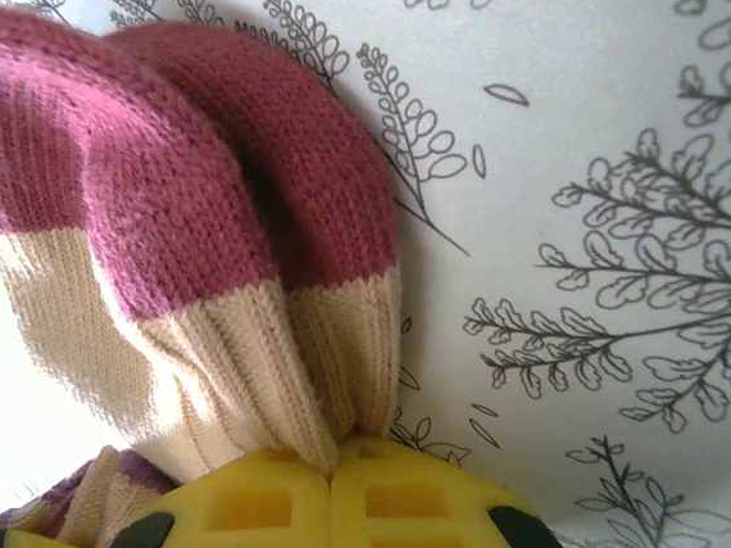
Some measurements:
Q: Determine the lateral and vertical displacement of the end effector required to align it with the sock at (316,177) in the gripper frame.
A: left 2 millimetres, then up 55 millimetres
